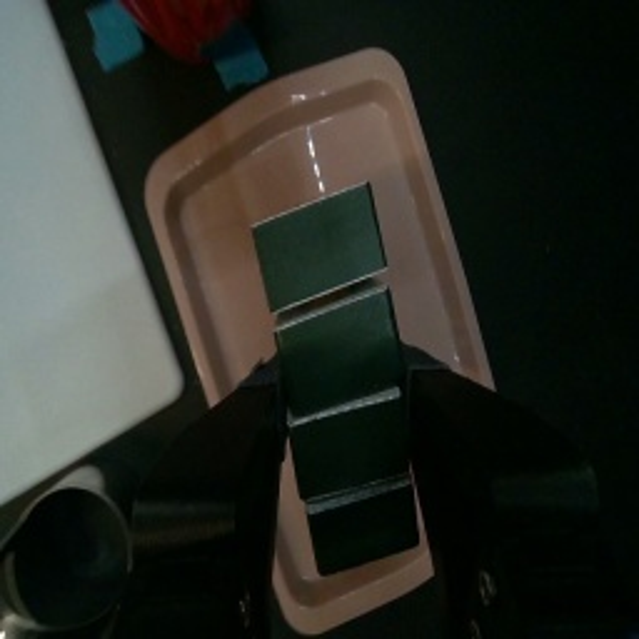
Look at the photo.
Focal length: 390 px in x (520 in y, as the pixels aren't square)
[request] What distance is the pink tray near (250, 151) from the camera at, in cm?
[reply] 21.1
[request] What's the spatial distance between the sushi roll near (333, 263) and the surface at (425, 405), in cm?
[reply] 3.8
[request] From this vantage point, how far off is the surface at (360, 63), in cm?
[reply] 20.8
